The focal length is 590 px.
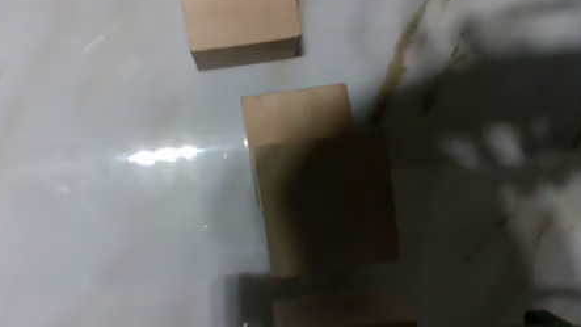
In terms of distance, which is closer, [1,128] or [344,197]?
[344,197]

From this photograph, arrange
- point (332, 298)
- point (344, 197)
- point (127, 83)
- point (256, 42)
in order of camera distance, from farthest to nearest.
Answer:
point (127, 83)
point (332, 298)
point (256, 42)
point (344, 197)

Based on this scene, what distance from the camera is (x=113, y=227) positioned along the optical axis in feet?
0.997

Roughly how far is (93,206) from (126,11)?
3.98 inches

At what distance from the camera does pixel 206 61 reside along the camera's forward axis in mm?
287

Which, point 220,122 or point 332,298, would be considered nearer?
point 332,298

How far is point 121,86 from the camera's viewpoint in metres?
0.305

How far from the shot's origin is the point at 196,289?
12.08 inches

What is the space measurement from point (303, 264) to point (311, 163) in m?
0.038

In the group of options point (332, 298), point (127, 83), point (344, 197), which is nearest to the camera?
point (344, 197)

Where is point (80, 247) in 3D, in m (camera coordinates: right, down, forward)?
(-0.107, 0.043, 0.302)

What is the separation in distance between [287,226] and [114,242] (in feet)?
0.411

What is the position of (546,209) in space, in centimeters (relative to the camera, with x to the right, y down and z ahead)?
(14.0, 2.5, 32.4)

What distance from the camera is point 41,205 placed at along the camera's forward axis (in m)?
0.301

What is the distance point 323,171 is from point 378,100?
111 millimetres

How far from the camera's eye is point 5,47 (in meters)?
0.300

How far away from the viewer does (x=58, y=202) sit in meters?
0.301

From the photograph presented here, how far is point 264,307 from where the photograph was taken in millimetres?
310

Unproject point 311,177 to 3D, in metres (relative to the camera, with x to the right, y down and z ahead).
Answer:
(0.008, 0.005, 0.219)

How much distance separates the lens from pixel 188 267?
30.7cm

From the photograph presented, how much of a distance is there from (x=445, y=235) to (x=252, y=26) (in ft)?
0.497

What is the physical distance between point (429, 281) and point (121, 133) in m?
0.181

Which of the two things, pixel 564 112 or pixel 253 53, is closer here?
pixel 253 53
